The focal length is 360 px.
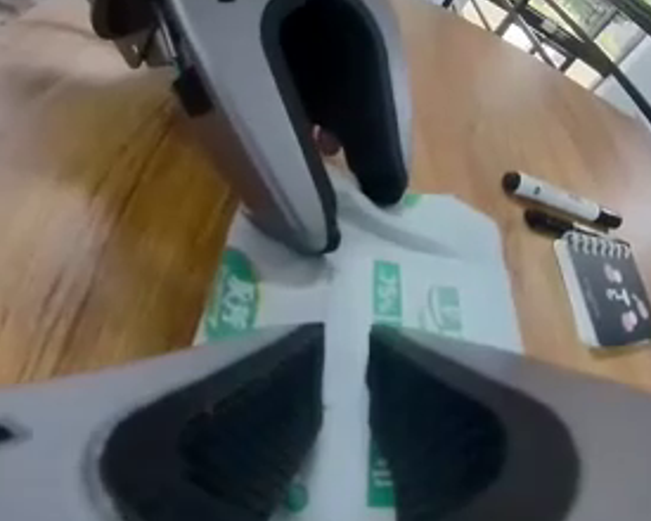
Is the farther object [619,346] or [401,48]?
[619,346]

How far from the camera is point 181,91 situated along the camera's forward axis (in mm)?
97

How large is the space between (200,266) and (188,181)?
0.044 meters

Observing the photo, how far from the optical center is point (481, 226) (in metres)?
0.163

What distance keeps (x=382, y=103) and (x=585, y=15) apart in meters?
6.283

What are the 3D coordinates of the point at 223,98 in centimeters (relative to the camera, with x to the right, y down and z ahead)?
(-2.9, -4.3, 8.9)

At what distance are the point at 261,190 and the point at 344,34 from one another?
7.8cm

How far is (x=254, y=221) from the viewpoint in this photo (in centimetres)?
13.3

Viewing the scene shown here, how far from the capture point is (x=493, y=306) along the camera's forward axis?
0.454ft

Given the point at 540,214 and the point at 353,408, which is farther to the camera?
the point at 540,214

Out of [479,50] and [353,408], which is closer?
[353,408]

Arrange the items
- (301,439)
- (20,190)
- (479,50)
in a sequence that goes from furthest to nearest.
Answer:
(479,50), (20,190), (301,439)

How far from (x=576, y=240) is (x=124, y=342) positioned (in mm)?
282

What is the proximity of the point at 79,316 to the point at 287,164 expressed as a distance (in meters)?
0.100

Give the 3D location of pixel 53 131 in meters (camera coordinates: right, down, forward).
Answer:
(-0.138, -0.055, 0.148)

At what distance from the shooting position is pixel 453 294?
0.134 meters

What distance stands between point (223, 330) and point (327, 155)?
94mm

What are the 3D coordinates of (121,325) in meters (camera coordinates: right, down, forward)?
(-0.077, 0.028, 0.133)

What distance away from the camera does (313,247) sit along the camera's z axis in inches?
4.73

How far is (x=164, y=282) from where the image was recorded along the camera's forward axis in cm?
14.5

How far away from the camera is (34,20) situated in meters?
0.164

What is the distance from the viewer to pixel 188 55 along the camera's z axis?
8.6 cm

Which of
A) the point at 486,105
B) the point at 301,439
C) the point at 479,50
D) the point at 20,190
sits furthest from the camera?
the point at 479,50
